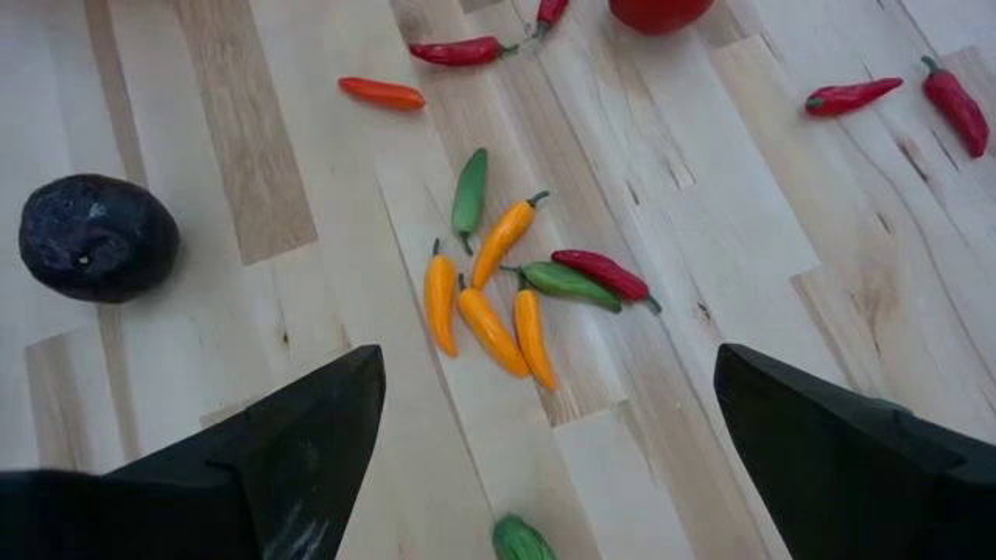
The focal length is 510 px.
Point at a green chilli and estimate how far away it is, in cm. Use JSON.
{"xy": [469, 201], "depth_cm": 28.5}
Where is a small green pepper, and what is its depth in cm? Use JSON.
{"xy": [514, 535], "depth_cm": 24.0}
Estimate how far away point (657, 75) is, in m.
0.312
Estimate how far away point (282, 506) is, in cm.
6.7
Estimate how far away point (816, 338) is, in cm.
27.1
